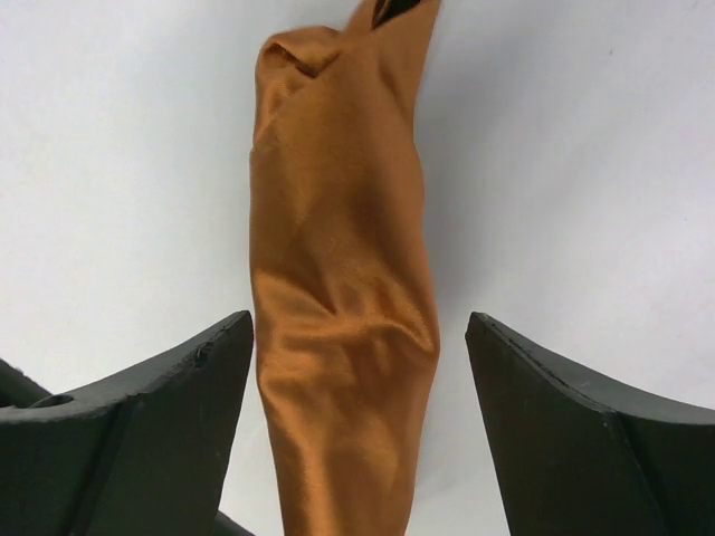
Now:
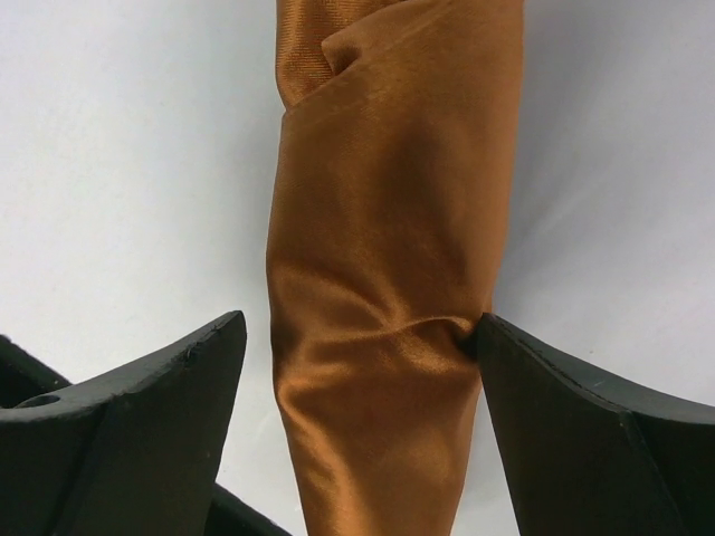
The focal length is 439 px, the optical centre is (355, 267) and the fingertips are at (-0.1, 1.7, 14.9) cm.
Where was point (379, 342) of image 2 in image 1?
[341, 344]
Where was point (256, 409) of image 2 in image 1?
[245, 423]
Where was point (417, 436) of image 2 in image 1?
[376, 429]
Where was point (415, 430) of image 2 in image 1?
[374, 423]
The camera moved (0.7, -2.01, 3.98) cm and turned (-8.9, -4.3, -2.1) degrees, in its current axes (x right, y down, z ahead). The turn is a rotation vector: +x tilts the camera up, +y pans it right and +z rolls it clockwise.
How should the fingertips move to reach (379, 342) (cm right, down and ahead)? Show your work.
Same point in image 1: (341, 344)
Lens distortion: small
Corrected for the turn = (341, 344) rotated by (8.9, 4.3, 2.1) degrees = (372, 275)
Parallax in y = 275 - 342 = -67 px
Pixels from centre = 275 - 267 = 8 px
Depth = (focal length * move down - pixels from centre * move ahead) / parallax = (439 * (-2.01) - 8 * 3.98) / (-67) = (-882.39 - 31.84) / (-67) = -914.23 / (-67) = 13.6 cm
Right of the camera = (x - centre x) * depth / focal length = (379 - 355) * 13.6 / 439 = 0.7 cm
Down from the camera = (y - centre y) * depth / focal length = (342 - 267) * 13.6 / 439 = 2.3 cm
Offset = (right, down, depth) - fingertips = (0.7, 2.3, 13.6) - (-0.1, 1.7, 14.9) = (0.8, 0.6, -1.3) cm
If I closed now, would that point be between the fingertips? yes
